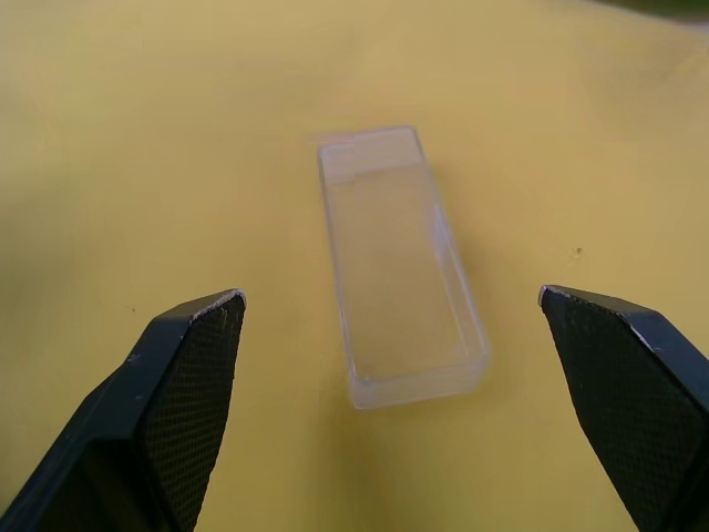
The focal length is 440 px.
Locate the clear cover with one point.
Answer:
[398, 267]

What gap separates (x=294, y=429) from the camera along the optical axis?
4.46 inches

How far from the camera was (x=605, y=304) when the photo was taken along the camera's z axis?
8.0 cm

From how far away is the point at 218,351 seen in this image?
0.279 ft

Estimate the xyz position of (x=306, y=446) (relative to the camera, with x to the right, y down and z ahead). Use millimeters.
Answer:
(-12, 47, 111)

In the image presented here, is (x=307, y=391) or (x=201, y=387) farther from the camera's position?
(x=307, y=391)

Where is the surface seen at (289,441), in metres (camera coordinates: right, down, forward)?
(-0.016, 0.046, 0.111)

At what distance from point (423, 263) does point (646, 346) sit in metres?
0.07

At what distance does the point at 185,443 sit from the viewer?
6.8 cm

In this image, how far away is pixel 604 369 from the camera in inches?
3.04

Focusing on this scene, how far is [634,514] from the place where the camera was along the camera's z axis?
69 mm

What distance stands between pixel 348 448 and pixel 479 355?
42 mm

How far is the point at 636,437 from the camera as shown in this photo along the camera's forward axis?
0.07 meters

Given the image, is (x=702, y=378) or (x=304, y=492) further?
(x=304, y=492)

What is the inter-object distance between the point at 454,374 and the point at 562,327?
3.2cm

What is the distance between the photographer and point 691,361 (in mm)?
64

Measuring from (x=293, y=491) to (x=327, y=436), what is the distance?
1.5 cm

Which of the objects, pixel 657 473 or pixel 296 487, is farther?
pixel 296 487
